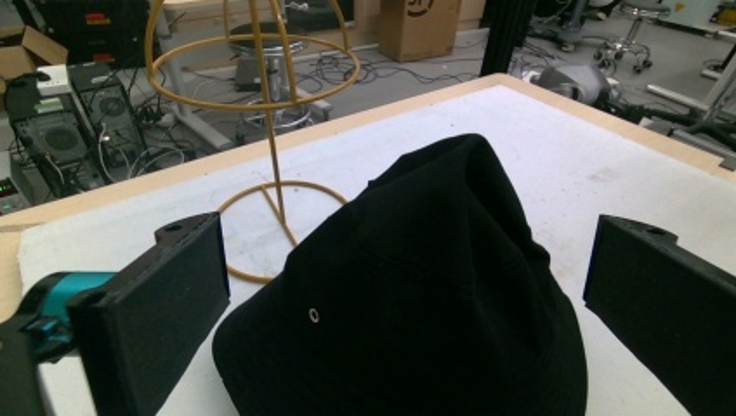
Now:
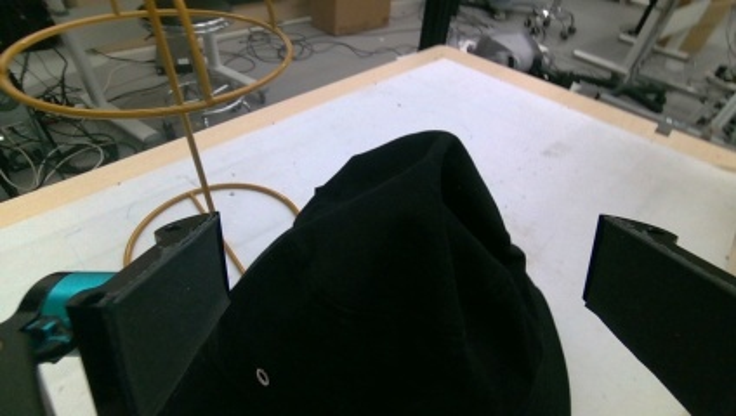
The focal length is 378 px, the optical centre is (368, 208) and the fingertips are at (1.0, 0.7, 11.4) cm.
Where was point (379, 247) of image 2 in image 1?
[412, 214]
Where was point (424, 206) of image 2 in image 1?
[449, 185]
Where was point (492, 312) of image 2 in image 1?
[504, 286]
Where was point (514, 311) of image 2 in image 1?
[524, 287]
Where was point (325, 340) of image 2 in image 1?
[366, 286]
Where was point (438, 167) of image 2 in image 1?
[465, 156]
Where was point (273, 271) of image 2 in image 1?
[330, 232]
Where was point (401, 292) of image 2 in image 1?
[427, 251]
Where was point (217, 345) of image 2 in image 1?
[281, 289]
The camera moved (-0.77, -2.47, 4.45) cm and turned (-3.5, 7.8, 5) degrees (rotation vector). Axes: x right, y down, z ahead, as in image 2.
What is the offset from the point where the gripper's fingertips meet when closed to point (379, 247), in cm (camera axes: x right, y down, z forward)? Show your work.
Match in image 1: (412, 214)
Lens distortion: small
Corrected for the turn = (412, 214) rotated by (3.5, -7.8, -5) degrees = (360, 189)
Disparity in y = 189 - 247 = -58 px
Pixels from centre = 189 - 208 = -19 px
Depth = (focal length · move down - pixels from centre · move ahead) / disparity = (378 · (-2.47) - (-19) · 4.45) / (-58) = (-933.66 - (-84.55)) / (-58) = -849.11 / (-58) = 14.6 cm
Right of the camera = (x - centre x) · depth / focal length = (379 - 368) · 14.6 / 378 = 0.4 cm
Down from the camera = (y - centre y) · depth / focal length = (247 - 208) · 14.6 / 378 = 1.5 cm
From the fingertips = (right, down, depth) - fingertips = (0.4, 1.5, 14.6) - (1.0, 0.7, 11.4) = (-0.6, 0.8, 3.2) cm
If I closed now, would that point be between the fingertips? no
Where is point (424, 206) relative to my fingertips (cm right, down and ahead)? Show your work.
Match in image 1: (449, 185)
Lens distortion: small
Corrected for the turn = (449, 185) rotated by (3.5, -7.8, -5) degrees = (393, 158)
Disparity in y = 158 - 206 = -48 px
Pixels from centre = 158 - 208 = -50 px
Depth = (focal length · move down - pixels from centre · move ahead) / disparity = (378 · (-2.47) - (-50) · 4.45) / (-48) = (-933.66 - (-222.5)) / (-48) = -711.16 / (-48) = 14.8 cm
Right of the camera = (x - centre x) · depth / focal length = (424 - 368) · 14.8 / 378 = 2.2 cm
Down from the camera = (y - centre y) · depth / focal length = (206 - 208) · 14.8 / 378 = -0.1 cm
From the fingertips = (right, down, depth) - fingertips = (2.2, -0.1, 14.8) - (1.0, 0.7, 11.4) = (1.2, -0.8, 3.4) cm
If I closed now, would that point be between the fingertips? no
